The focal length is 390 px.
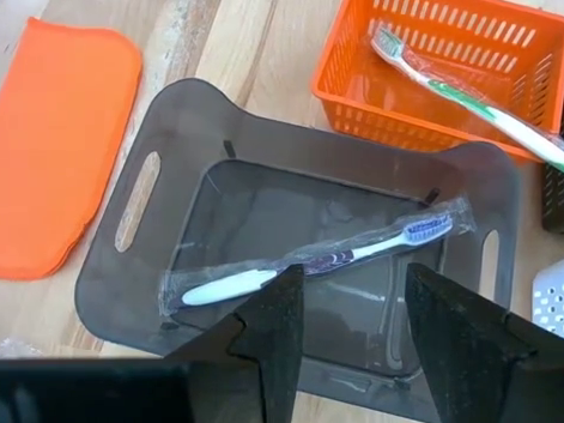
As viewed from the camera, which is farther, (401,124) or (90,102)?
(90,102)

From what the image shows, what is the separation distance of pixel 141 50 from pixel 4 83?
0.340ft

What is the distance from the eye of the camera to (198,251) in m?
0.263

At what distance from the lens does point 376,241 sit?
240mm

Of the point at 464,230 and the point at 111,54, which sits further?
the point at 111,54

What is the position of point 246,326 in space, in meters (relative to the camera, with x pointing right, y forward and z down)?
(-0.006, 0.069, 0.020)

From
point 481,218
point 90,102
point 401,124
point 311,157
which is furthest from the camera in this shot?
point 90,102

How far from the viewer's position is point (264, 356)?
0.060 m

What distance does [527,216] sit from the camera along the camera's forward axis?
257 mm

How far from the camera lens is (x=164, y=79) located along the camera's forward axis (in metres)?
0.308

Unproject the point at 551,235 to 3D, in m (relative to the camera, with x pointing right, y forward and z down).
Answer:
(0.187, 0.251, 0.017)

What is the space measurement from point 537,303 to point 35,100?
0.380 metres

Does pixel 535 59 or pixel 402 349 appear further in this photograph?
pixel 535 59

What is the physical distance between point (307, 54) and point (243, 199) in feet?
0.430

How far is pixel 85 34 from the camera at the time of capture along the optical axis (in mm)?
321

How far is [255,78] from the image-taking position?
305 millimetres

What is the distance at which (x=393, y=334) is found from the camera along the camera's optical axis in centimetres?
23.7

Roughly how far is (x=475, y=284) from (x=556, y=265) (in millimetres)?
65

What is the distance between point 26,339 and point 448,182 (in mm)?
278

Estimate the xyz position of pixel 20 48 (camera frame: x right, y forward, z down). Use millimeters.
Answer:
(-203, 320, -127)

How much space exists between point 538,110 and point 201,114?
215mm

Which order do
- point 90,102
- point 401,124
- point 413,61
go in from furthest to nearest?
1. point 90,102
2. point 413,61
3. point 401,124

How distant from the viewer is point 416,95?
287mm
